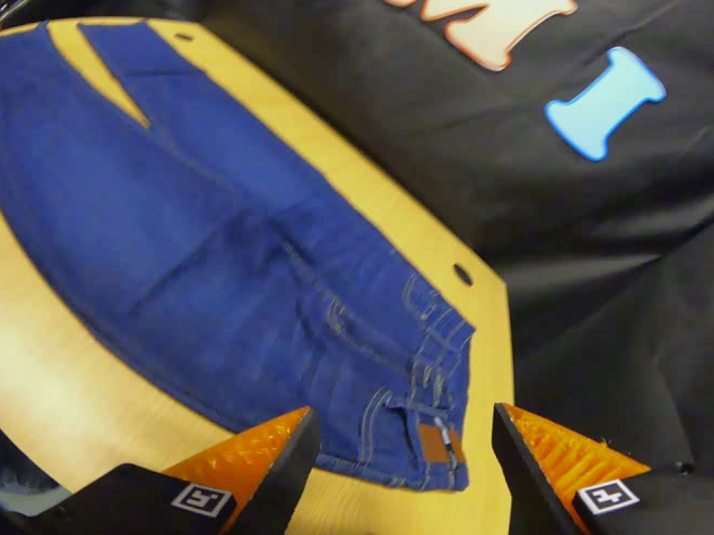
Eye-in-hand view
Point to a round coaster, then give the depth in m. no round coaster visible
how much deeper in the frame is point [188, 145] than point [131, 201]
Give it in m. 0.108
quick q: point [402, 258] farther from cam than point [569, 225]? no
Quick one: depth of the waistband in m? 0.326
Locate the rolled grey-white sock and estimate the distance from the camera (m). no rolled grey-white sock in view
